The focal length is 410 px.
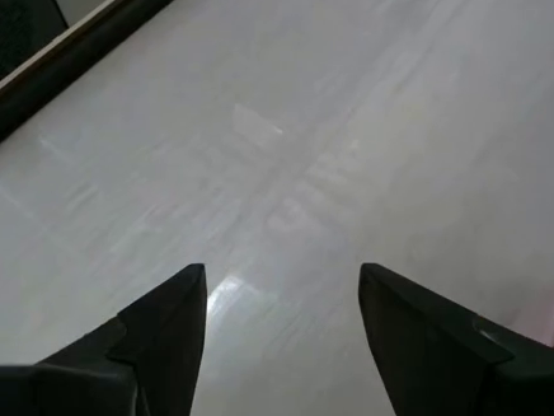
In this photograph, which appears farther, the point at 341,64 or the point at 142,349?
the point at 341,64

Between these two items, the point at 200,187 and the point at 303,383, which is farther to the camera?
the point at 200,187

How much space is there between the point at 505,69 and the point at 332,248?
207 mm

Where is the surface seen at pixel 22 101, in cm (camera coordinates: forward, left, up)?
(28.6, 18.6, 7.8)

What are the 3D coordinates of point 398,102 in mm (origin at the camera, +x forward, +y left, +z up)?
(316, -90, 79)

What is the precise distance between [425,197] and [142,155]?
0.197 m

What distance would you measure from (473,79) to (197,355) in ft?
1.047

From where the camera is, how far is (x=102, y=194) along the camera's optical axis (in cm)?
27.1

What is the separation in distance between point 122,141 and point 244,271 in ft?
0.422

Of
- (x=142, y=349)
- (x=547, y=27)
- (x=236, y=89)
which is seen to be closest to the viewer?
(x=142, y=349)

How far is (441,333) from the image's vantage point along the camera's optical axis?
0.071 meters

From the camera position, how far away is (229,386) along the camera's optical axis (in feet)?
0.764

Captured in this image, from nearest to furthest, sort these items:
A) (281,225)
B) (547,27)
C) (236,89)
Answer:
1. (281,225)
2. (236,89)
3. (547,27)

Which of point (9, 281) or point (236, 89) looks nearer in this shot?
point (9, 281)

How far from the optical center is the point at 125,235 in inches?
10.28

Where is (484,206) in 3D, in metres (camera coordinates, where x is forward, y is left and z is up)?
(0.288, -0.139, 0.001)

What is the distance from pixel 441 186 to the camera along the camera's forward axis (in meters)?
0.291

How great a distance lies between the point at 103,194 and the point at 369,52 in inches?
9.03

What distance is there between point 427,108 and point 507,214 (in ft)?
0.306

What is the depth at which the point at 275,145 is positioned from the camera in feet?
0.964

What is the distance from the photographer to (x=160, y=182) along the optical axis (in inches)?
10.91

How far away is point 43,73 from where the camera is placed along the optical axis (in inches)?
11.64

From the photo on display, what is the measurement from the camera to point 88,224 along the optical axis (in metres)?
0.262
